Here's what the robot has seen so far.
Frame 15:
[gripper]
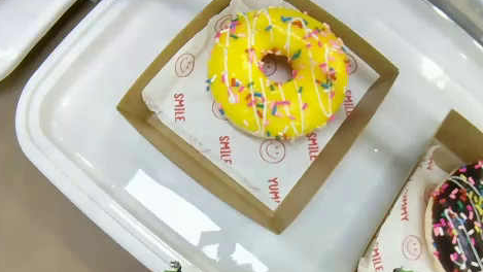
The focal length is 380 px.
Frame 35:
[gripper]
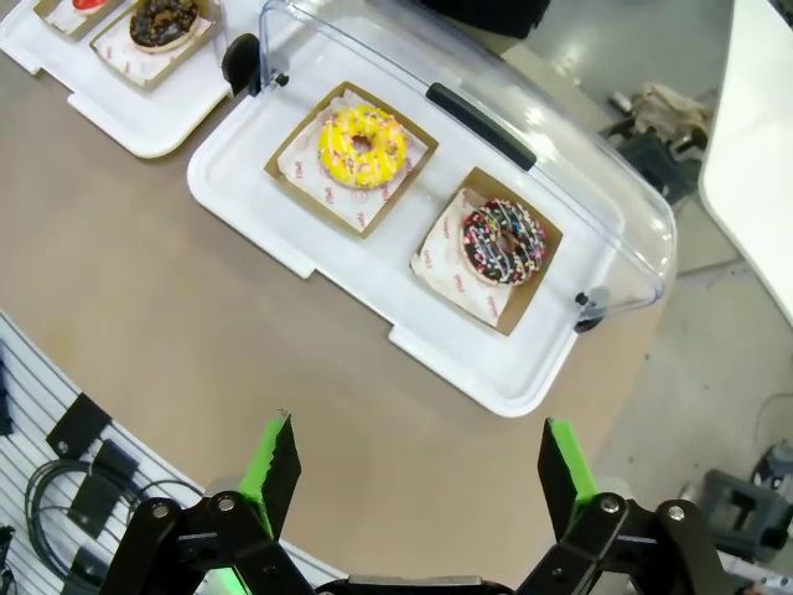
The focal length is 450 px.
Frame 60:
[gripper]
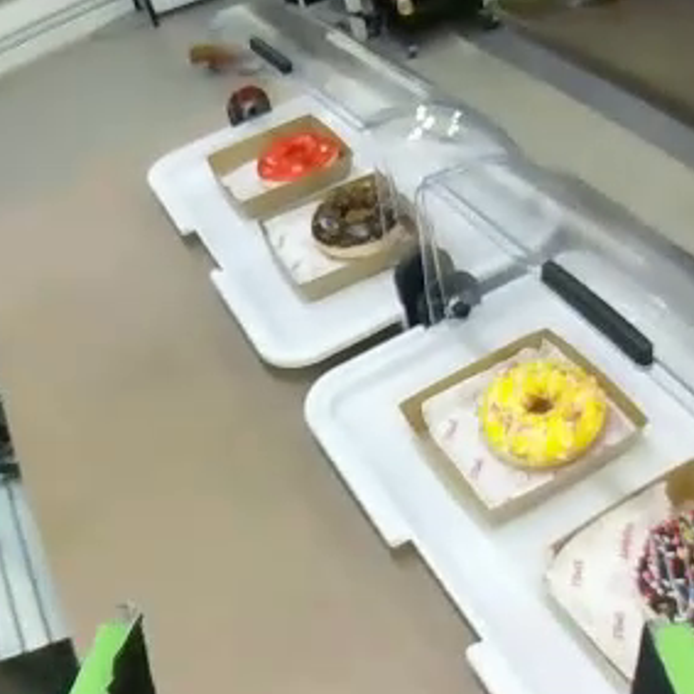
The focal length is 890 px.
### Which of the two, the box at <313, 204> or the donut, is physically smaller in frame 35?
the donut

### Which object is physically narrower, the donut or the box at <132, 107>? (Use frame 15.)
the donut

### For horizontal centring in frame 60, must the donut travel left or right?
left

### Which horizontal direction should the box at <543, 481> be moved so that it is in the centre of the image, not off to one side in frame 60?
left

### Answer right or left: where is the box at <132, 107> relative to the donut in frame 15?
left

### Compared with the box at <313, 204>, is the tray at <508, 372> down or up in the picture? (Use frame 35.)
down

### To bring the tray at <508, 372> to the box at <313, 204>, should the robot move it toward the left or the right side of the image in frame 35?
left

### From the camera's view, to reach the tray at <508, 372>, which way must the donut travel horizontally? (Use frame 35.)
right

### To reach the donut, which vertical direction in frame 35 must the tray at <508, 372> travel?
up

